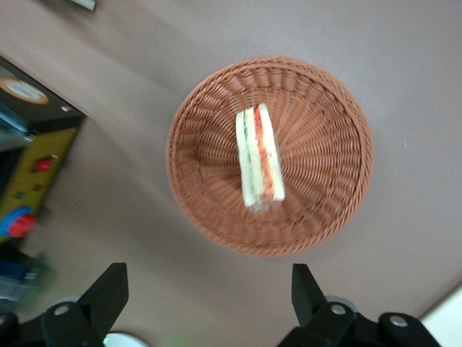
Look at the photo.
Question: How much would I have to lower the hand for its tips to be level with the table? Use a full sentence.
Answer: To bring its tips level with the table, the hand must descend 30.5 cm.

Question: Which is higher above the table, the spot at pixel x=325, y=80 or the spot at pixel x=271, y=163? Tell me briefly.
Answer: The one that's higher is the spot at pixel x=271, y=163.

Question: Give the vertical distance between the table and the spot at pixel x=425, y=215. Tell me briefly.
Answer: The spot at pixel x=425, y=215 is 0.0 cm above the table.

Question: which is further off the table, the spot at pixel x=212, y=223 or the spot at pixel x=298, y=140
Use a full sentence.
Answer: Of the spot at pixel x=212, y=223 and the spot at pixel x=298, y=140, the spot at pixel x=212, y=223 is higher.

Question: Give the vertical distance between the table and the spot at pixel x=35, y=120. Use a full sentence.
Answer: Relative to the table, the height of the spot at pixel x=35, y=120 is 11.0 cm.

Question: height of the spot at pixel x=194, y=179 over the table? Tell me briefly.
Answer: The spot at pixel x=194, y=179 is 1.9 cm above the table.

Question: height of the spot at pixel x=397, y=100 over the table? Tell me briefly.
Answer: The spot at pixel x=397, y=100 is 0.0 cm above the table.

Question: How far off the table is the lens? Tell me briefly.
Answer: The camera is 44.4 cm above the table.

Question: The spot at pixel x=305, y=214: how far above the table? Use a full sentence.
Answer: Measured up from the table, the spot at pixel x=305, y=214 is at 1.5 cm.

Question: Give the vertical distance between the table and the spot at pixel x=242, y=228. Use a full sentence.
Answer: Relative to the table, the height of the spot at pixel x=242, y=228 is 2.5 cm.

